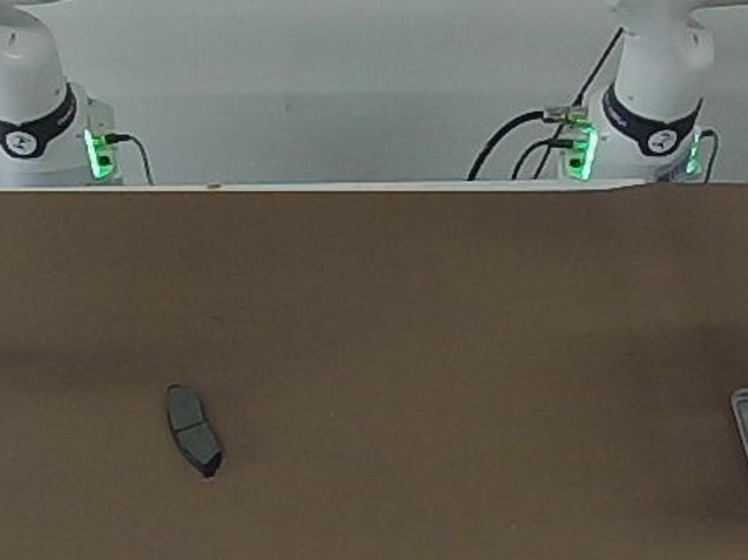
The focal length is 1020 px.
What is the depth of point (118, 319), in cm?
112.0
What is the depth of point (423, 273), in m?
1.171
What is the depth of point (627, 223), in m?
1.217
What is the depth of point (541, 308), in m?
1.140
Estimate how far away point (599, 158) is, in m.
1.378
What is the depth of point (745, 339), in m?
1.112
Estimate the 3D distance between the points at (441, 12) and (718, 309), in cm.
89.0
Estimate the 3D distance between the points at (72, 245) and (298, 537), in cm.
46.4
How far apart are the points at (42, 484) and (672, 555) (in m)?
0.610
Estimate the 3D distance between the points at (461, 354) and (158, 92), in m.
1.059
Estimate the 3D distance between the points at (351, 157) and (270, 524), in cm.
122.0
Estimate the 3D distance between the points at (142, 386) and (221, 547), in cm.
21.0
